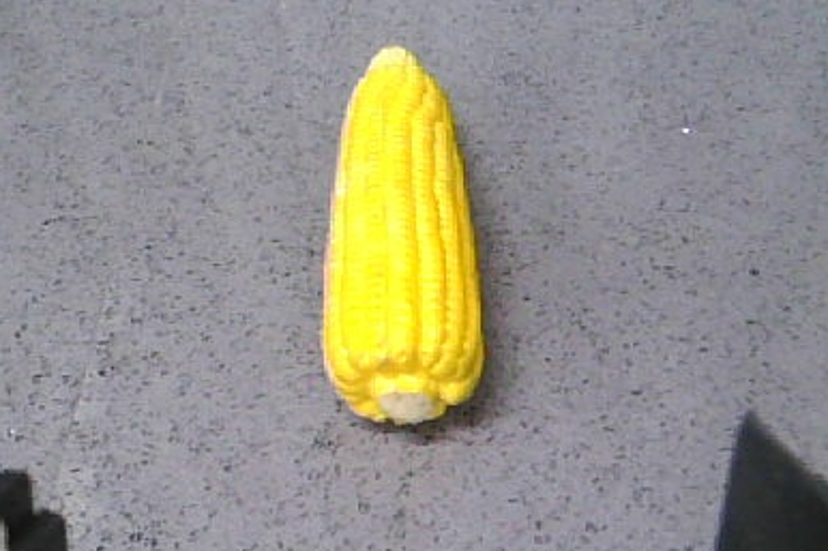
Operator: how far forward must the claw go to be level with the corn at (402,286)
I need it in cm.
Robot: 20.5
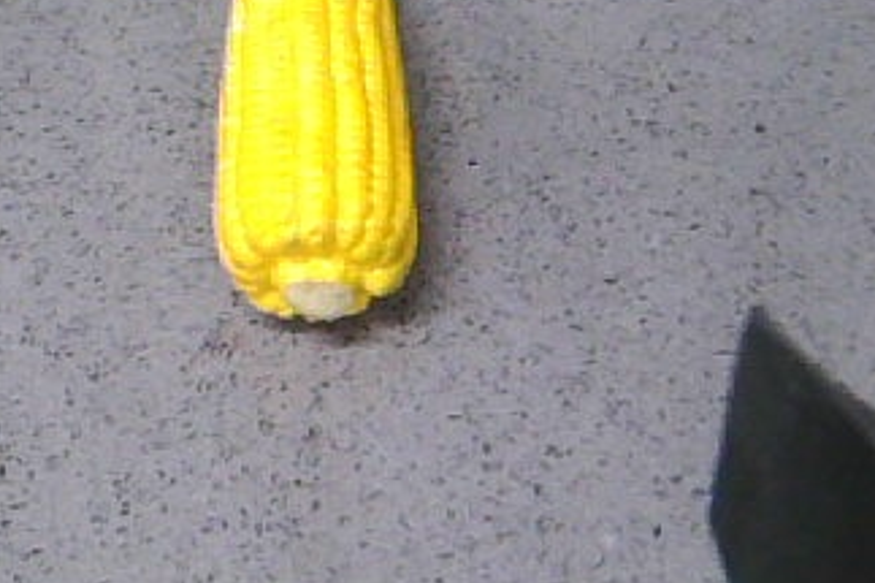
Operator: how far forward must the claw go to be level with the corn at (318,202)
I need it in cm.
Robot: 19.1
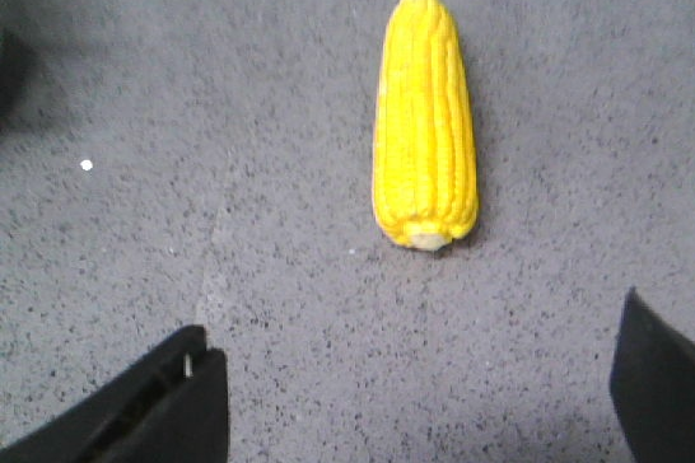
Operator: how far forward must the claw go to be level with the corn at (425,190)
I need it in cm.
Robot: 16.9
